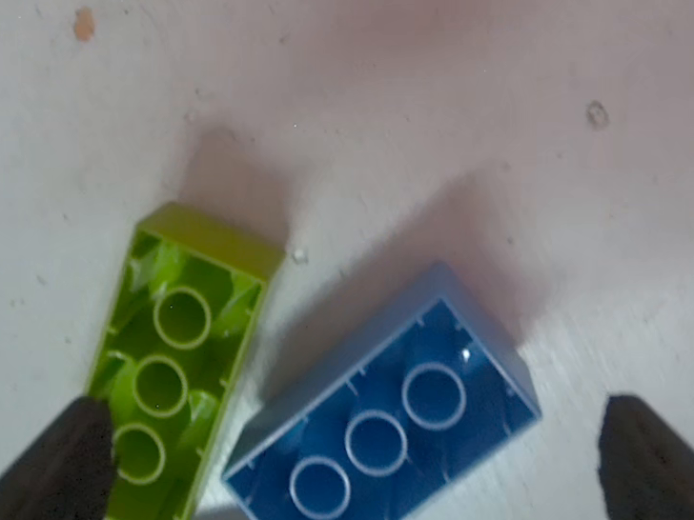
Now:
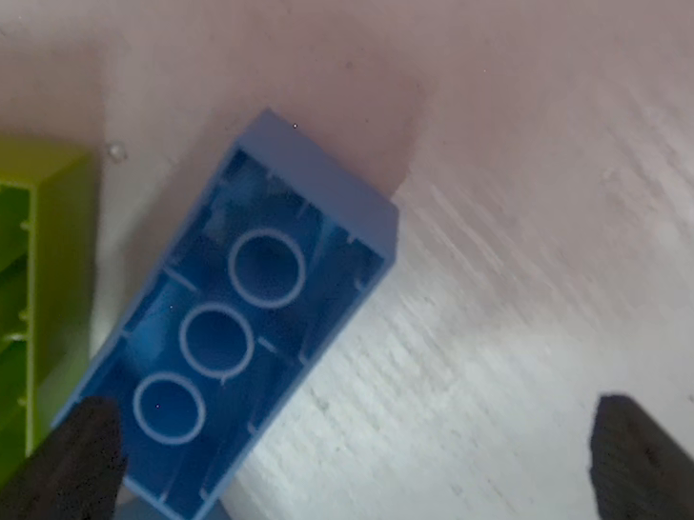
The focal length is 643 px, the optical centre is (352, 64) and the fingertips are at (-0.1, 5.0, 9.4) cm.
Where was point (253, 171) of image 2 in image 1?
[444, 317]
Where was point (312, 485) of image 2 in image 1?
out of view
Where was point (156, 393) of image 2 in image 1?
[312, 473]
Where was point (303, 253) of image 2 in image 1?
[465, 392]
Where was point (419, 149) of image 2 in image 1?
[549, 321]
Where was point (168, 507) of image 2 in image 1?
out of view
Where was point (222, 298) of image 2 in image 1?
[391, 410]
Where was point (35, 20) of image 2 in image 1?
[263, 134]
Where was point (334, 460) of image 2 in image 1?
out of view
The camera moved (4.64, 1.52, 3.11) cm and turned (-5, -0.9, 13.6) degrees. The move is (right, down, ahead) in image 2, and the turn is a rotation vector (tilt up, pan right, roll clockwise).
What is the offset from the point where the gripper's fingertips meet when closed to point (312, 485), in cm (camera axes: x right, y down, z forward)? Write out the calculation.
Match in image 1: out of view, so can't triangulate
Depth: about 13.9 cm
Right of the camera: about -0.9 cm
Down from the camera: about 8.5 cm
From the fingertips = (right, down, depth) - fingertips = (-0.9, 8.5, 13.9) - (-0.1, 5.0, 9.4) = (-0.8, 3.5, 4.5) cm
Would closing now pinch that exact spot? no
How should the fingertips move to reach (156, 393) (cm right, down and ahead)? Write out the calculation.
Match in image 1: (312, 473)
Lens distortion: small
Corrected for the turn = (312, 473) rotated by (5, 0.9, -13.6) degrees = (410, 396)
Parallax in x = 410 - 156 = 254 px
Pixels from centre = 410 - 352 = 58 px
Depth = (focal length * move right - pixels from centre * move ahead) / parallax = (643 * 4.64 - 58 * 3.11) / 254 = (2983.52 - 180.38) / 254 = 2803.14 / 254 = 11.0 cm
Right of the camera: about -3.3 cm
Down from the camera: about 5.3 cm
From the fingertips = (right, down, depth) - fingertips = (-3.3, 5.3, 11.0) - (-0.1, 5.0, 9.4) = (-3.2, 0.3, 1.6) cm
Would closing now pinch that exact spot? maybe
